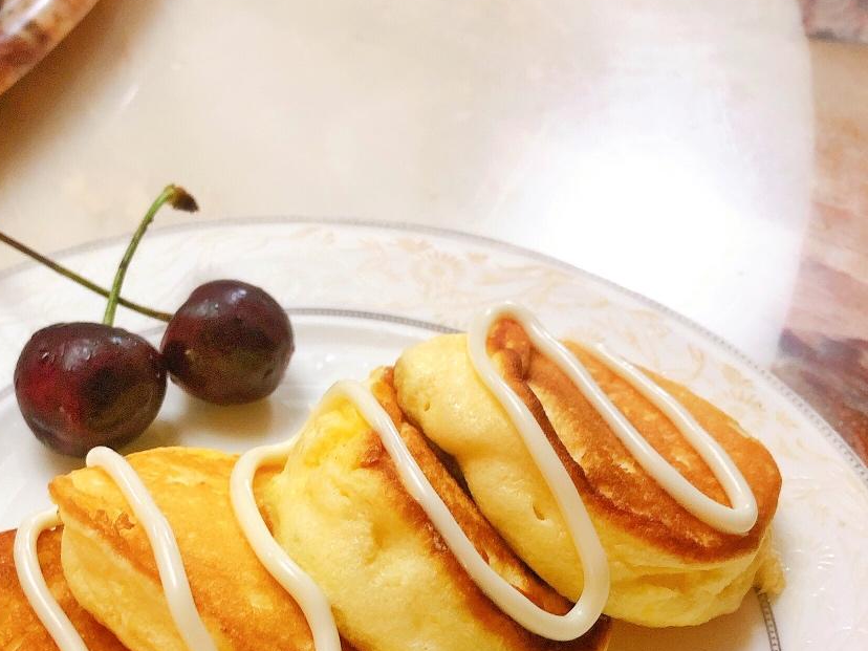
- grip width for the pair of cherries (cm): 5
- far object the stack of pancakes vs the dark red cherry at <88, 386>: dark red cherry
- the white cream drizzle at <304, 581> depth (from camera) (cm): 24
